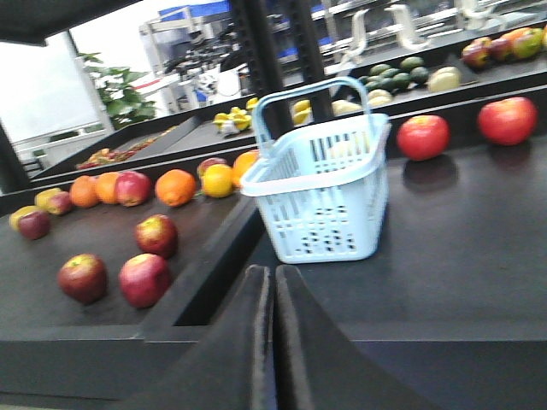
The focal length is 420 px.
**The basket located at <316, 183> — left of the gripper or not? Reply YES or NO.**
NO.

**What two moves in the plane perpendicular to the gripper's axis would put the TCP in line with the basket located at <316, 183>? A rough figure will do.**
Right by 6 cm and down by 11 cm.

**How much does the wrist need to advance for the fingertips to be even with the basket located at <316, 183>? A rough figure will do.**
41 cm.

